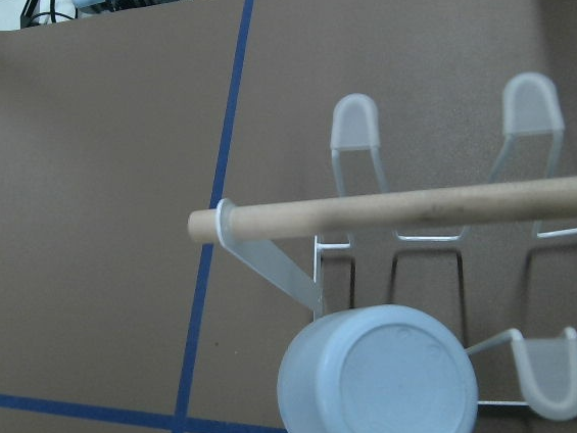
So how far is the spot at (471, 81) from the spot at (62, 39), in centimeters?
43.4
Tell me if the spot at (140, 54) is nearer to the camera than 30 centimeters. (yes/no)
no
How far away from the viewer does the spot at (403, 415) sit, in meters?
0.155
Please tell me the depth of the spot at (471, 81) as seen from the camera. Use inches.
14.3
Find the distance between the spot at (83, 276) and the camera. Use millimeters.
406
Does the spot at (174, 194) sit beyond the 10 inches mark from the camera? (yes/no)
yes
